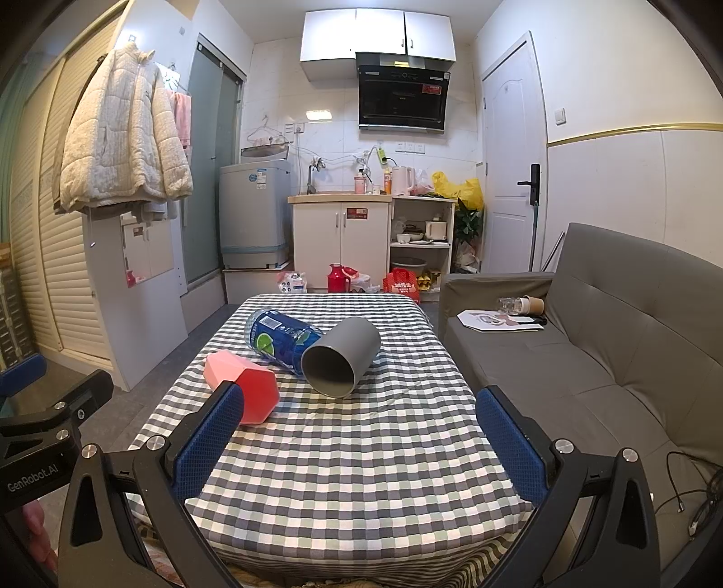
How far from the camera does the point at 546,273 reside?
1091 mm

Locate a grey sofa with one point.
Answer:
(610, 353)

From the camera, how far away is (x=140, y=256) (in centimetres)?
105.7

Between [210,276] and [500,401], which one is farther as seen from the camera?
[210,276]

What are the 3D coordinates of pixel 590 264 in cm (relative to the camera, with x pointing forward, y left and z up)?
(79.9, -88.4, 15.3)

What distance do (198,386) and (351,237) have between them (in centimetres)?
178.7

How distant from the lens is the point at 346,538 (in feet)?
0.50

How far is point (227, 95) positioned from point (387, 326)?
251.4 cm

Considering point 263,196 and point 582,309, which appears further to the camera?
point 263,196

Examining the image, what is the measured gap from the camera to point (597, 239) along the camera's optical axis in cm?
76.7

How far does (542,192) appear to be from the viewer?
4.081ft

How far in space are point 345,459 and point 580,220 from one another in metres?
1.37

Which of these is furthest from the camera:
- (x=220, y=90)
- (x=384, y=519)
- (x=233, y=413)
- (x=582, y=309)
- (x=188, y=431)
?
(x=220, y=90)

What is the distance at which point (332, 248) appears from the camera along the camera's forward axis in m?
2.02

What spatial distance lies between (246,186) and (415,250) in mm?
1390

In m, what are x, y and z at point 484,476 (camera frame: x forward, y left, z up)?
(0.200, -0.111, -0.157)

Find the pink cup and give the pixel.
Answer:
[242, 380]

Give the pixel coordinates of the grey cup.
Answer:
(341, 358)

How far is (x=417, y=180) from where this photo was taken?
200.4 centimetres

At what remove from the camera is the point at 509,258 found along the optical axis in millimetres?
1713
